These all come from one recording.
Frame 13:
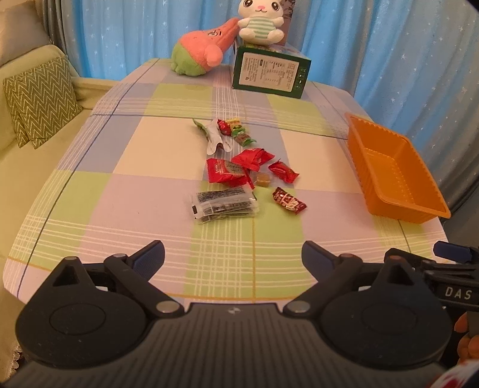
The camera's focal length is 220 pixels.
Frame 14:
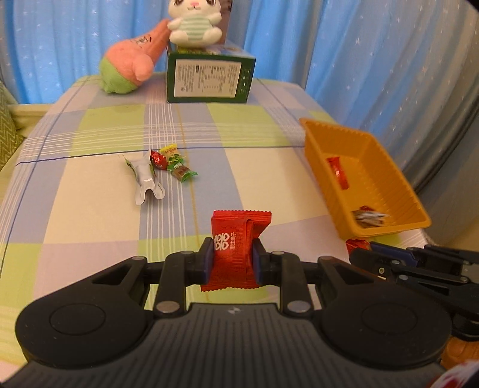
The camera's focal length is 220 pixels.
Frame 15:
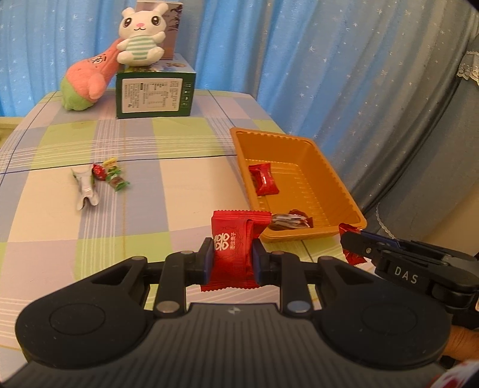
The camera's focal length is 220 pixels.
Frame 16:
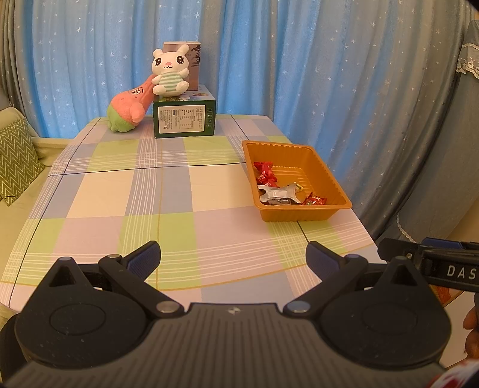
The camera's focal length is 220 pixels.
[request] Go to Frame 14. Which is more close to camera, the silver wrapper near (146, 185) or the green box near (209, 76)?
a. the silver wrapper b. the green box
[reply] a
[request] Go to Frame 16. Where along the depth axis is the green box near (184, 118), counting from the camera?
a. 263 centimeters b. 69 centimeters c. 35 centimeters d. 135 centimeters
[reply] b
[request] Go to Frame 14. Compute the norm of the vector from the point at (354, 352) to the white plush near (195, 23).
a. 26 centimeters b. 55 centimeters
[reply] b
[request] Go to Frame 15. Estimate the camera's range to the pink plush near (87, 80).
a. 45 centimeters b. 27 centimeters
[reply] a
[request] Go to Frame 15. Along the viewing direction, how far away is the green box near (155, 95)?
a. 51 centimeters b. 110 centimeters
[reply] a
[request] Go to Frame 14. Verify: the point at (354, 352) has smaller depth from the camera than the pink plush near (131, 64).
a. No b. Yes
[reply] b
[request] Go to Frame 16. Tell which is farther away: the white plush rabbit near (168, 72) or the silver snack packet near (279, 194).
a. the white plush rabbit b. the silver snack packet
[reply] a
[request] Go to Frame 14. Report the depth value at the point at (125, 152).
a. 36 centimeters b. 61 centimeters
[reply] a
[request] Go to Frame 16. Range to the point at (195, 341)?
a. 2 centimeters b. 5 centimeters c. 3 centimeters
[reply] b
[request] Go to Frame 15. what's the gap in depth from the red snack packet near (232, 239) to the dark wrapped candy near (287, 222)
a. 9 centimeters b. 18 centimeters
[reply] b
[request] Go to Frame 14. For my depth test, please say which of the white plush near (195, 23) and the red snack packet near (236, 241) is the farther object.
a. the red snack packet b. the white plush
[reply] b
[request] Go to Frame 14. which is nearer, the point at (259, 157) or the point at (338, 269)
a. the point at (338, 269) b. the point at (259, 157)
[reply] a
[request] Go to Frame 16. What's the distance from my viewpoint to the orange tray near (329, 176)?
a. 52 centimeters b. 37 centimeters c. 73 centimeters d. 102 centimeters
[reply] a
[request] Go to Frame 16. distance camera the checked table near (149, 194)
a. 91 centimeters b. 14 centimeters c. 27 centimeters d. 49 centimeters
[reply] d
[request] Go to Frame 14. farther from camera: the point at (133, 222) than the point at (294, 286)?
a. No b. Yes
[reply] b
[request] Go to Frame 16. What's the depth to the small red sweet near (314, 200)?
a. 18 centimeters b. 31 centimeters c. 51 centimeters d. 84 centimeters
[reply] c
